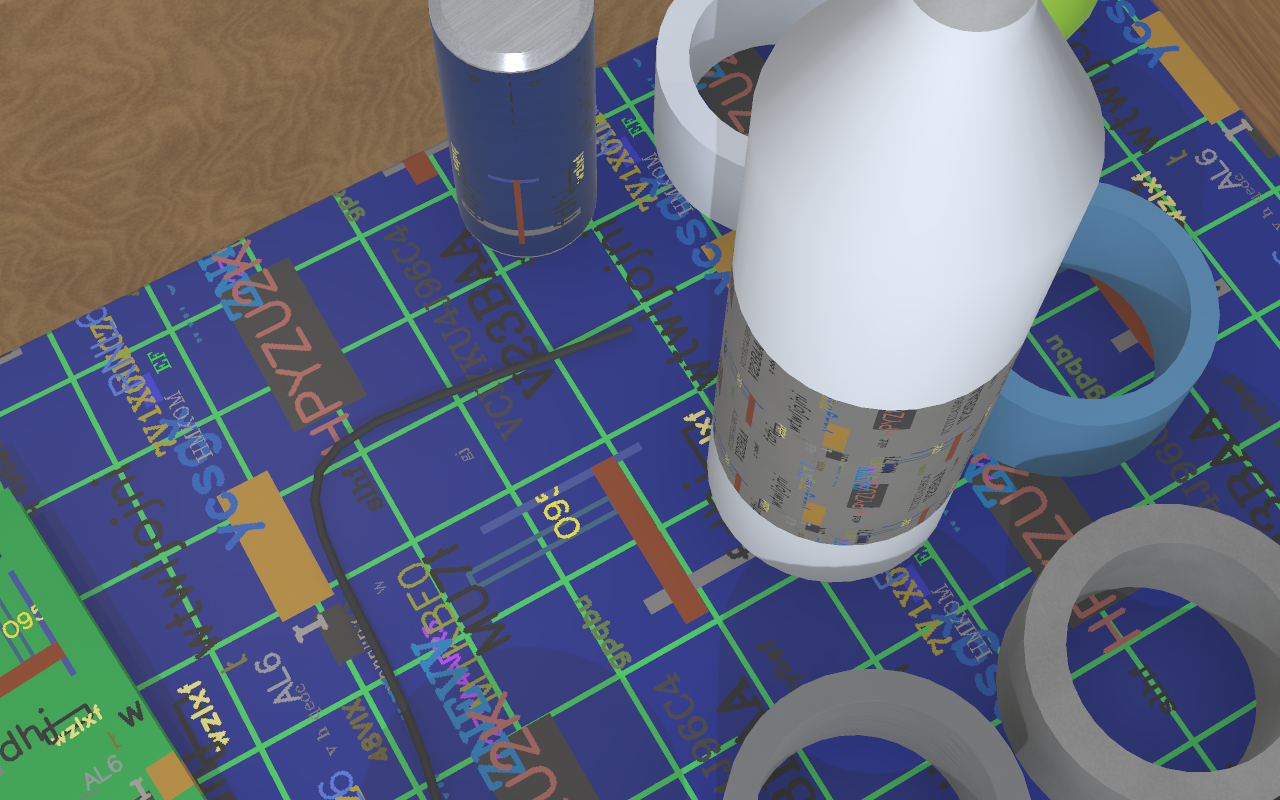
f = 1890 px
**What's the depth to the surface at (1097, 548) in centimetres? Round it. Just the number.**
62

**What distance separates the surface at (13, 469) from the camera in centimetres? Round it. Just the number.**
68

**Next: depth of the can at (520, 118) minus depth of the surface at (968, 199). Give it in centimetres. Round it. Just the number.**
18

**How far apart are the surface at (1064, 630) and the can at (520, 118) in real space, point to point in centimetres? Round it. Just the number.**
24

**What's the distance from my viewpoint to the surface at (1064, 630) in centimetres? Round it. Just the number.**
61

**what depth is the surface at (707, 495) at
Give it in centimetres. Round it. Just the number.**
68

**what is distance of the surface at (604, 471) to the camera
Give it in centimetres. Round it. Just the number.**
68

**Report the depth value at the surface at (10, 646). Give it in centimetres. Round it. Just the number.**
64

